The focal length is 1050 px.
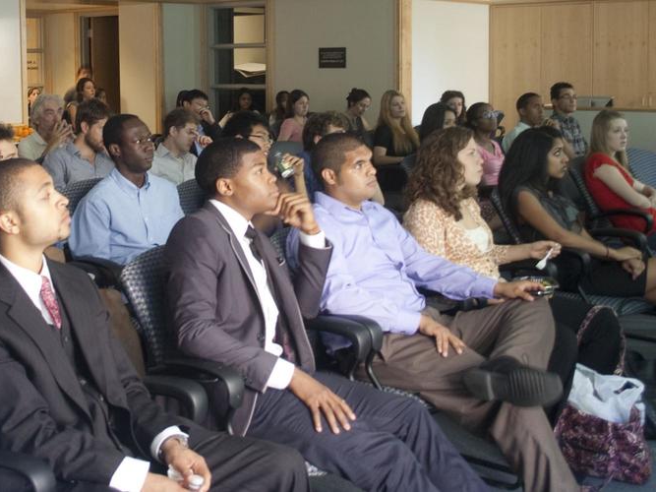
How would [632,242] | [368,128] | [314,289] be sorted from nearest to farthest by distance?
[314,289], [632,242], [368,128]

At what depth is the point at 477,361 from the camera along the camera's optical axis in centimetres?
339

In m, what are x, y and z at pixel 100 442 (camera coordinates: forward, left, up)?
(2.33, 0.51, -0.44)

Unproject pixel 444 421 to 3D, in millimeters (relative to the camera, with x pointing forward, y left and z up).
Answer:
(4349, -480, -727)

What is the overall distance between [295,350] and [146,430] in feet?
2.34

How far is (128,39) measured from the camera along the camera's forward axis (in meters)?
13.3

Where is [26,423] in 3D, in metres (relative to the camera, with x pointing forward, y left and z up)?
(2.21, 0.64, -0.38)

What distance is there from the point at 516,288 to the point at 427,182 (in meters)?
0.60

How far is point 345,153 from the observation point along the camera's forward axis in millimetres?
3701

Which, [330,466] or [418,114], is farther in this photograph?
[418,114]

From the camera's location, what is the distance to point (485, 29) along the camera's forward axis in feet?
44.1

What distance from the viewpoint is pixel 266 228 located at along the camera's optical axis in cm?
405

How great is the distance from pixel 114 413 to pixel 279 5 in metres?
10.8

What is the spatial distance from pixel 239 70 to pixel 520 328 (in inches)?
420

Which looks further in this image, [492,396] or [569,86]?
[569,86]

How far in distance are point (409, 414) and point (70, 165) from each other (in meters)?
3.13

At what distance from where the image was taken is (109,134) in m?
4.49

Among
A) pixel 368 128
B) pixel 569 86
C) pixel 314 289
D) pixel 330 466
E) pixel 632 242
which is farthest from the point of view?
pixel 368 128

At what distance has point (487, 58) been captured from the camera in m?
13.5

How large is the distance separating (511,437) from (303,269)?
31.9 inches

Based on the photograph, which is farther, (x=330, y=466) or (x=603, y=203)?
(x=603, y=203)

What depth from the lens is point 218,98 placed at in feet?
45.3

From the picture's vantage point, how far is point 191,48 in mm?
13464
